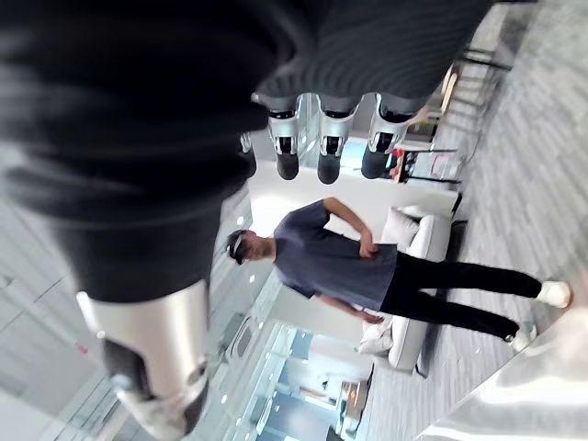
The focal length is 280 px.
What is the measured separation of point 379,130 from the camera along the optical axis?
0.127m

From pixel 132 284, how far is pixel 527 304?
1588mm

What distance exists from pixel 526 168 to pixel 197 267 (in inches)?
74.33

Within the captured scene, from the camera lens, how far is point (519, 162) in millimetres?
1521

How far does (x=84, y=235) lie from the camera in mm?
64

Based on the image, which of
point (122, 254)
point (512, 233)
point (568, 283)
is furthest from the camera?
point (512, 233)

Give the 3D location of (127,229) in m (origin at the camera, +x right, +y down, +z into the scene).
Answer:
(-0.037, 0.000, 0.064)

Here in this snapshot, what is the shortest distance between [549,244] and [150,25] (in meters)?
1.578

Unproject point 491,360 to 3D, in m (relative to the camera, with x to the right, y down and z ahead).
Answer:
(1.016, 0.646, 1.377)

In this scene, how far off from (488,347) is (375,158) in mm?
1731

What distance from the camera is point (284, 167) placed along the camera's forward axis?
0.164 metres

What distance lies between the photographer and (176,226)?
0.222ft

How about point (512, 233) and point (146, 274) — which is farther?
point (512, 233)

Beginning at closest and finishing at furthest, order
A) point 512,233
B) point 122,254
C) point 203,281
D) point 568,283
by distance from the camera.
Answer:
point 122,254, point 203,281, point 568,283, point 512,233

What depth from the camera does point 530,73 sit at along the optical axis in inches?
61.31

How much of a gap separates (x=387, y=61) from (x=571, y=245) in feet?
4.687

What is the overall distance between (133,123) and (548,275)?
5.030 ft

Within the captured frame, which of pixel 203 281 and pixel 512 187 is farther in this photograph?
pixel 512 187

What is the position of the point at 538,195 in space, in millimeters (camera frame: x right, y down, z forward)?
(1181, -167, 1295)

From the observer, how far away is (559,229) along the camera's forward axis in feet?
3.660

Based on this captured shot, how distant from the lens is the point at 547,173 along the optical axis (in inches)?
49.82

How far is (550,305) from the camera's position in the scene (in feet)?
3.460

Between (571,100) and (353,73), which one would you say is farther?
(571,100)
